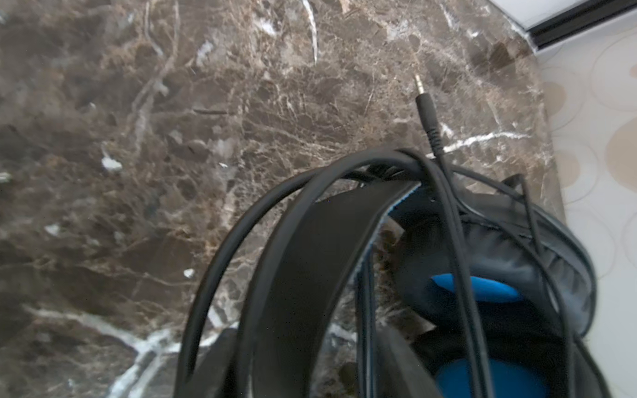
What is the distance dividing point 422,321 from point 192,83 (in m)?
0.215

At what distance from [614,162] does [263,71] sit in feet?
1.757

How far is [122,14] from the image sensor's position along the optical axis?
13.5 centimetres

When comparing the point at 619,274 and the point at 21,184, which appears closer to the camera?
the point at 21,184

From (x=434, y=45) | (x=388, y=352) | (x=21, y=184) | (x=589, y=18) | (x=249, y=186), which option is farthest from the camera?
(x=589, y=18)

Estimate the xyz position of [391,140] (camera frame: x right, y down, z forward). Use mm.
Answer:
(56, -43, 242)

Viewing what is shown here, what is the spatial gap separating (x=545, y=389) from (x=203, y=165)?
0.192 m

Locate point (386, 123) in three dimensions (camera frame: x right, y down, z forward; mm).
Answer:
(52, -56, 240)

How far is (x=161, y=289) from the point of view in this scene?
0.137 metres

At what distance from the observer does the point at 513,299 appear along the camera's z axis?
16.8cm

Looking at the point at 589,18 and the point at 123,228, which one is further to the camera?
the point at 589,18

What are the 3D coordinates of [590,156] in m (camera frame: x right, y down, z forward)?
(0.408, -0.062, 0.477)

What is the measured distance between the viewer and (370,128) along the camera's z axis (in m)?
0.229

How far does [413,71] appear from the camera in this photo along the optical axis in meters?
0.269

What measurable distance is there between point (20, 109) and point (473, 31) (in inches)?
15.95

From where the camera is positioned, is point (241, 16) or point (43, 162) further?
point (241, 16)

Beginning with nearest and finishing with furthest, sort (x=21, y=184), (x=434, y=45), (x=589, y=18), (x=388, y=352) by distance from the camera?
(x=388, y=352) → (x=21, y=184) → (x=434, y=45) → (x=589, y=18)

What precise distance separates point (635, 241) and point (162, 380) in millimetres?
586

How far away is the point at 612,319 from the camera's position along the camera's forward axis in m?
0.466

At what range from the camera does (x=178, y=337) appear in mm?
140

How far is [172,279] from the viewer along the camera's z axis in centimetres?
14.0

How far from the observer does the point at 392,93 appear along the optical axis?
9.81 inches

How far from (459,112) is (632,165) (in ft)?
1.071
